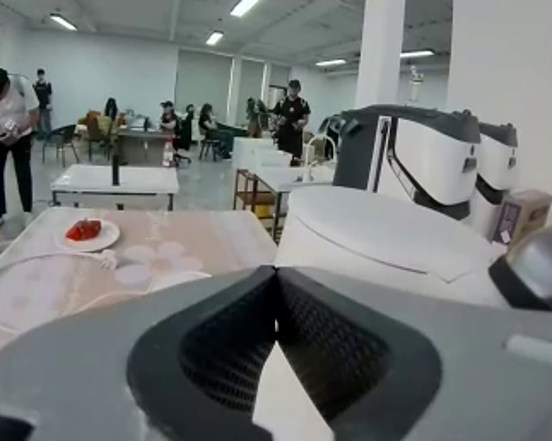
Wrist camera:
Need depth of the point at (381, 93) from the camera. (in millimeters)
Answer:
1664 mm
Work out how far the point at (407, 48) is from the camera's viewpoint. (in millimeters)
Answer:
3926 mm
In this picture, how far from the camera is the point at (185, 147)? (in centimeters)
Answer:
449.3 cm
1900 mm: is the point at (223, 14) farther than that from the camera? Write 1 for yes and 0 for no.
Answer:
1
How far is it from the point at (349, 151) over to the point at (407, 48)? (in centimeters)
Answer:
441.6 cm
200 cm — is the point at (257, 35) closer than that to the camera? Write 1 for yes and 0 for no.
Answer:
0
